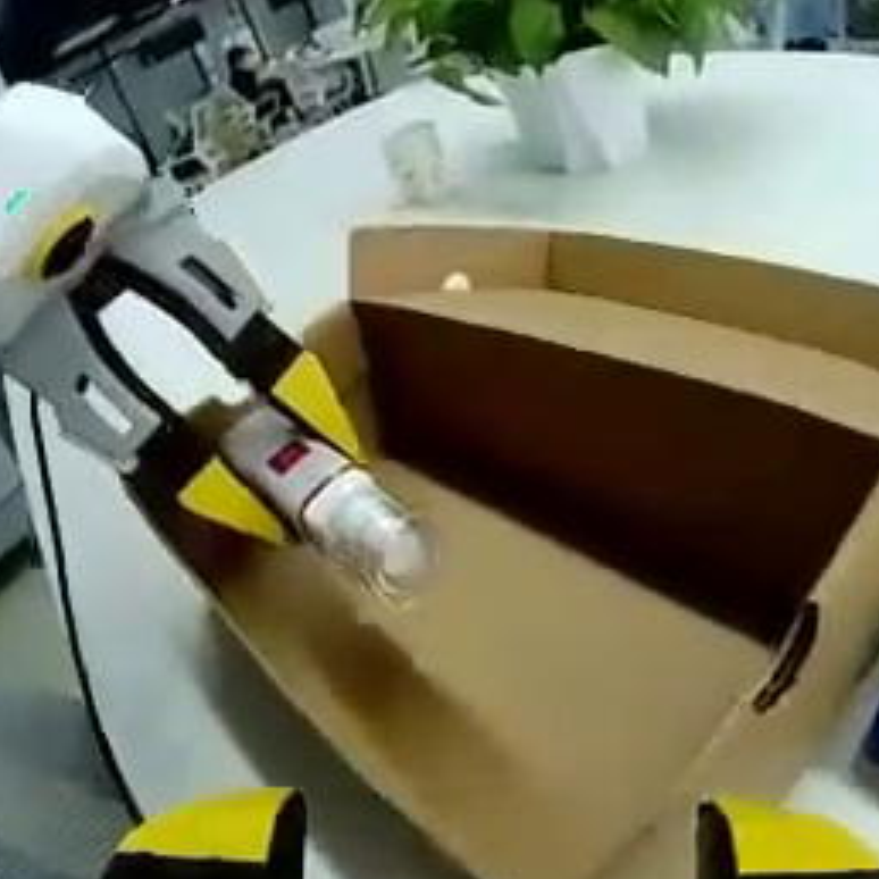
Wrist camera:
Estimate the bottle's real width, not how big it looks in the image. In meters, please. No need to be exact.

0.03 m

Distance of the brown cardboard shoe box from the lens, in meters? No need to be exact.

0.26 m

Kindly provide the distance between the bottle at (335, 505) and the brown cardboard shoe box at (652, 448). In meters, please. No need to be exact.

0.11 m

